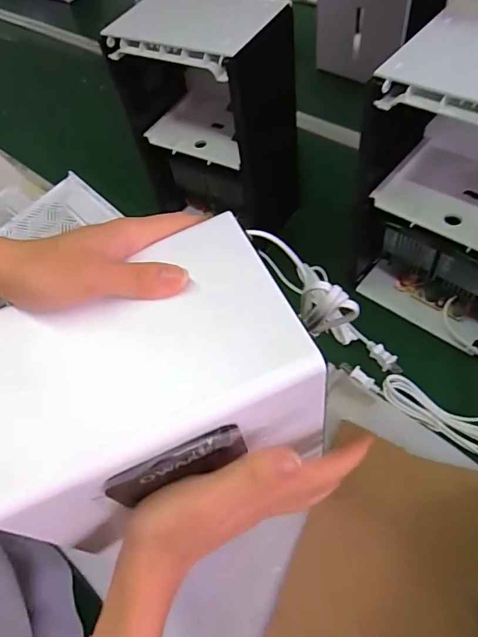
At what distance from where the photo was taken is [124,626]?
0.265m

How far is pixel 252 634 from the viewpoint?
0.480m

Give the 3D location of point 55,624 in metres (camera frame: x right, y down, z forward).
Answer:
(-0.159, 0.261, 0.393)

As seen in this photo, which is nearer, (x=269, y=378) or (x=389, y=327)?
(x=269, y=378)

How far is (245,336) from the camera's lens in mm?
269

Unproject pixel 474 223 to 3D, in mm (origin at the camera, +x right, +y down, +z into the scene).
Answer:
(257, -106, 514)

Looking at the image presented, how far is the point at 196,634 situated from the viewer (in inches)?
18.73

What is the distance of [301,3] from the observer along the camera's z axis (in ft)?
4.043

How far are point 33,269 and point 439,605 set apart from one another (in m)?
0.488

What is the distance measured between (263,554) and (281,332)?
1.077ft

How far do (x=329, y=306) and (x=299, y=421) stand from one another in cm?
10.1

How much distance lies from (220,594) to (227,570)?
0.93 inches

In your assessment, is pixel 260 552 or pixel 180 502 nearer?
pixel 180 502

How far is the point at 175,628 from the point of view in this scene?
47.4 centimetres

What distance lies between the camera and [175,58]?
1.681 ft

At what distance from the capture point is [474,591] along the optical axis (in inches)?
18.64

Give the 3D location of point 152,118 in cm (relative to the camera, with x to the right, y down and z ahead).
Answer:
(-13.5, -30.9, 67.3)

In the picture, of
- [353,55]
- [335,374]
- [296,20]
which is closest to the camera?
[335,374]

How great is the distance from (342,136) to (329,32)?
0.314 metres

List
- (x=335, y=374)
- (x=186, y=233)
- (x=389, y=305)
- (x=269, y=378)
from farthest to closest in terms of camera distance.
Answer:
(x=389, y=305) → (x=335, y=374) → (x=186, y=233) → (x=269, y=378)

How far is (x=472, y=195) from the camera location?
537mm

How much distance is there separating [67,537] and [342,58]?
1083 millimetres

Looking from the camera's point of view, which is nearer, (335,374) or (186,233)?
(186,233)
